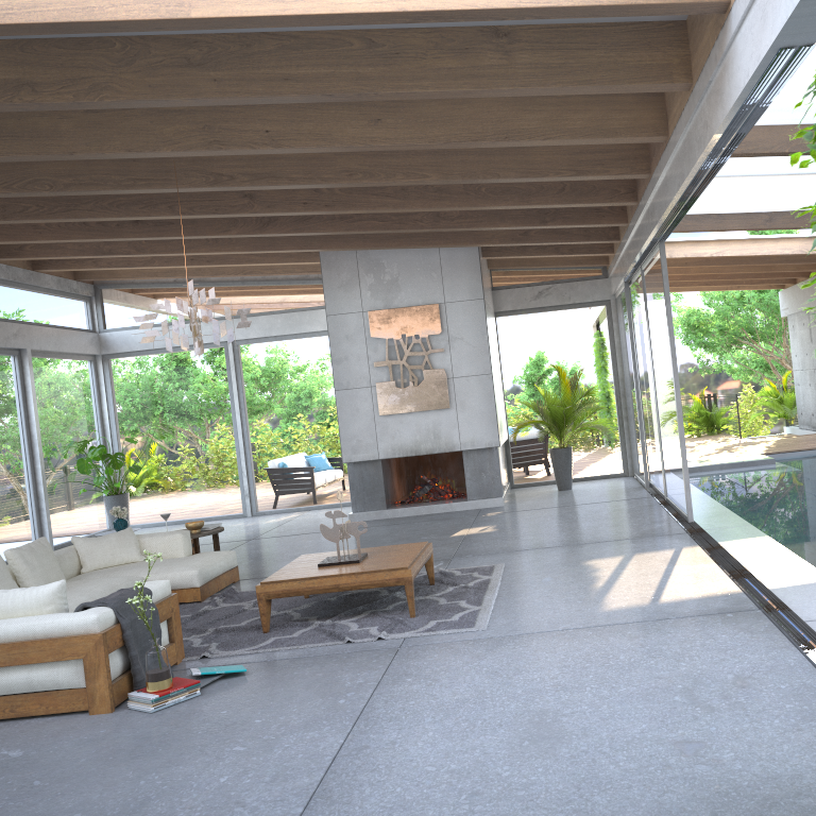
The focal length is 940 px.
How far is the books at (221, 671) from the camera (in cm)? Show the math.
Opposite edges: (190, 672), (246, 668)
Actual span ≈ 31.7 cm
Apparent span = √((246 - 190)² + (672 - 668)²) = 56 px
Depth = focal length · actual span / apparent span = 940 · 31.7 / 56 = 532.1 cm
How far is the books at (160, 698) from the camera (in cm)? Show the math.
Opposite edges: (128, 701), (199, 690)
Actual span ≈ 38.2 cm
Apparent span = √((199 - 128)² + (701 - 690)²) = 72 px
Depth = focal length · actual span / apparent span = 940 · 38.2 / 72 = 498.7 cm
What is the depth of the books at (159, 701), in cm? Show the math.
Opposite edges: (126, 703), (200, 694)
Actual span ≈ 39.0 cm
Apparent span = √((200 - 126)² + (703 - 694)²) = 75 px
Depth = focal length · actual span / apparent span = 940 · 39.0 / 75 = 488.8 cm
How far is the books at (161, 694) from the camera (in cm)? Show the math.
Opposite edges: (132, 701), (194, 679)
Actual span ≈ 34.7 cm
Apparent span = √((194 - 132)² + (701 - 679)²) = 66 px
Depth = focal length · actual span / apparent span = 940 · 34.7 / 66 = 494.2 cm
